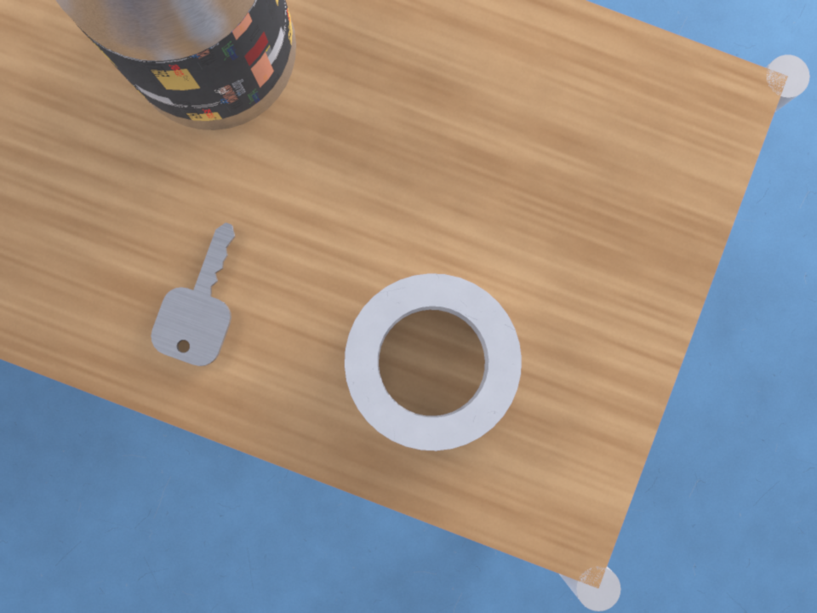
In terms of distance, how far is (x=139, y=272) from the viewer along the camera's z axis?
0.405m

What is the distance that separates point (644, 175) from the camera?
0.407m

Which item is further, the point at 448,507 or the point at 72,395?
the point at 72,395

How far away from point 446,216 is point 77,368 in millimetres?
120

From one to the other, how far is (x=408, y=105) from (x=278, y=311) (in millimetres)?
74

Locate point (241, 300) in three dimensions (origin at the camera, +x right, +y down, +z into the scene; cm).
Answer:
(-5.0, -0.2, 40.5)

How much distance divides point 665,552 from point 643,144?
0.373m

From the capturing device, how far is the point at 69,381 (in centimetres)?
40.3

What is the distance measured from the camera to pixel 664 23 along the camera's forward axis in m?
0.742

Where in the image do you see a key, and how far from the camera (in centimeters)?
[197,311], 40.1 centimeters

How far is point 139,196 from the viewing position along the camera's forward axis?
40.6 cm

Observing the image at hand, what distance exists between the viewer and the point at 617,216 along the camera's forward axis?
406 millimetres

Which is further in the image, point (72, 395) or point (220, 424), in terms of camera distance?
point (72, 395)

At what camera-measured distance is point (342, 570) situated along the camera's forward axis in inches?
28.54

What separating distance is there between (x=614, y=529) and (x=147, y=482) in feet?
1.265

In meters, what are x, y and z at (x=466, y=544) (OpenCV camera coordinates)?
(0.032, 0.129, 0.726)

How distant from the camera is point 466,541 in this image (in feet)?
2.382
